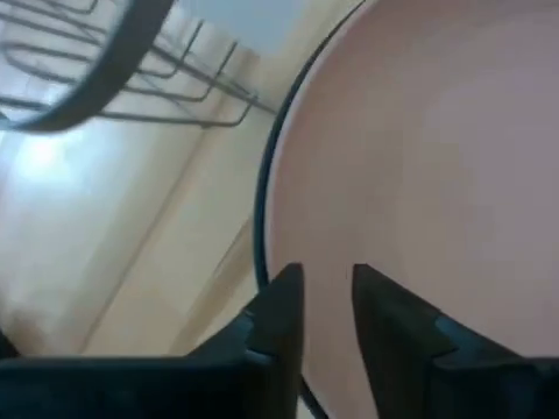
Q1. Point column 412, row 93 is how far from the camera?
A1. 0.138 metres

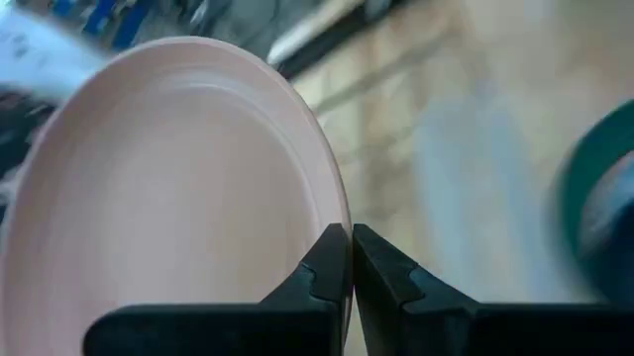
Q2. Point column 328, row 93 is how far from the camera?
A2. 0.635 metres

